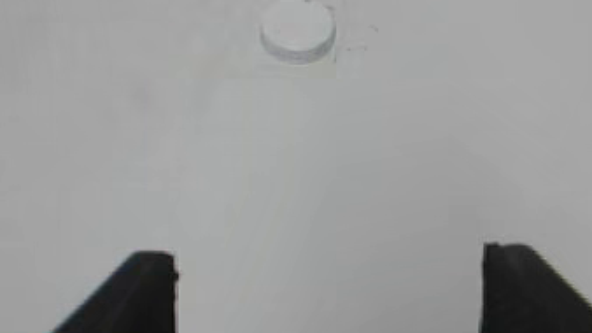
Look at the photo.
Are my fingertips within 600 mm of the cap? Answer: Yep.
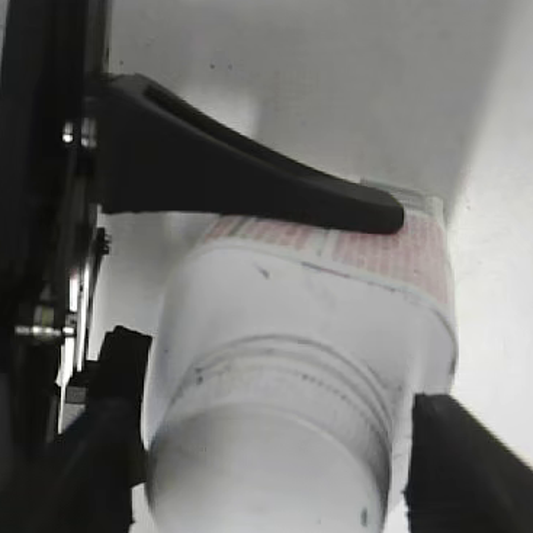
Are my fingertips within 40 mm of the cap @ 267,487? Answer: Yep.
